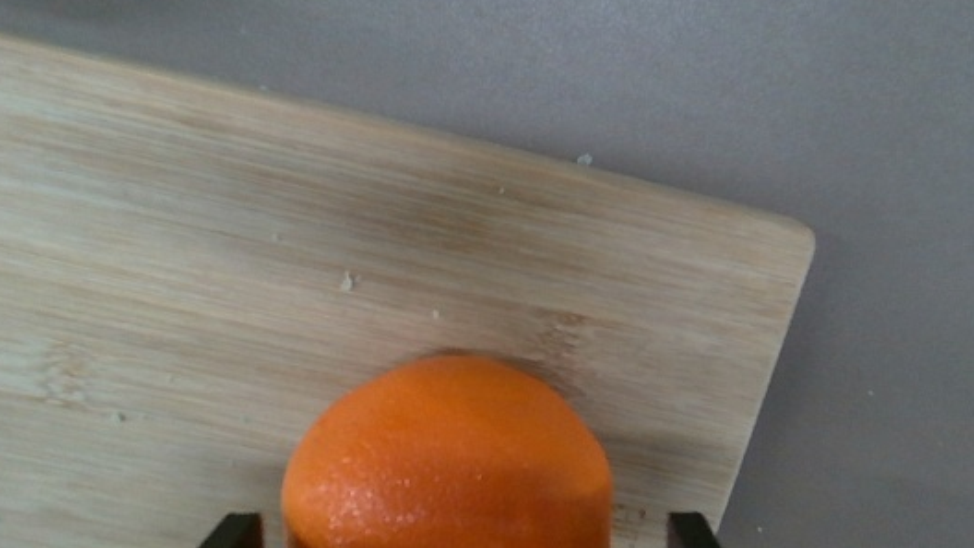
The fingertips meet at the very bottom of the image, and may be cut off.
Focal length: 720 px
in-plane offset from the tool axis to the orange @ (447, 502) (millimetres; positive means right and down) ... [-2, -19]
